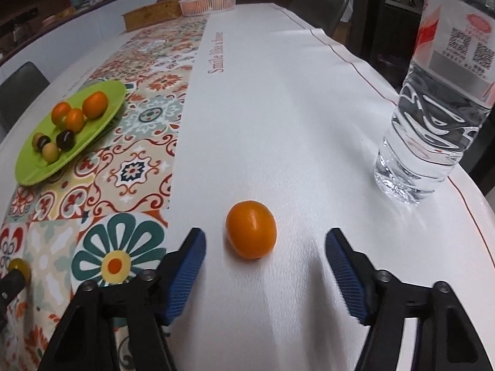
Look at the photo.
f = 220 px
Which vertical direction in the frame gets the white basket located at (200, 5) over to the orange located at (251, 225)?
Down.
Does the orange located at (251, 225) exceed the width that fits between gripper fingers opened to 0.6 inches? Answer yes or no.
Yes.
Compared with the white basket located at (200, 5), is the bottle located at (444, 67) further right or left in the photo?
Right.
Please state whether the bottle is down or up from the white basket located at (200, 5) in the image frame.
Down.
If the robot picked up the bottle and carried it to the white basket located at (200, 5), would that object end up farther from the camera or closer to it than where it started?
Farther.
